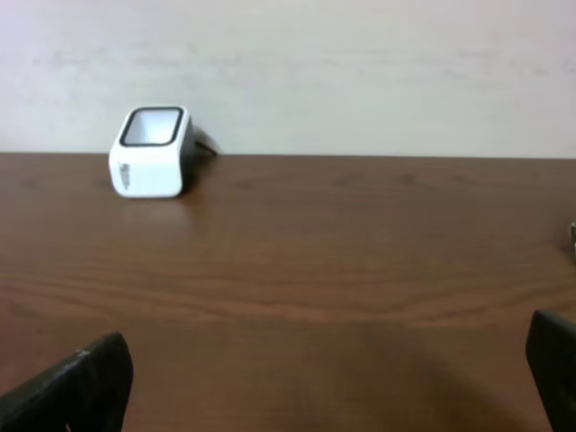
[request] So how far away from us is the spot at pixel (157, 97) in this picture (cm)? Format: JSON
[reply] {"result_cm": 60}
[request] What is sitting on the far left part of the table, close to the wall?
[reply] A white device with a dark-rimmed top
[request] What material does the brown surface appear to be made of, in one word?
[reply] Wood
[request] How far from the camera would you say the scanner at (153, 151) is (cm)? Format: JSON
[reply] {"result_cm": 48}
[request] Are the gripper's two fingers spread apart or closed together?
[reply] Spread apart
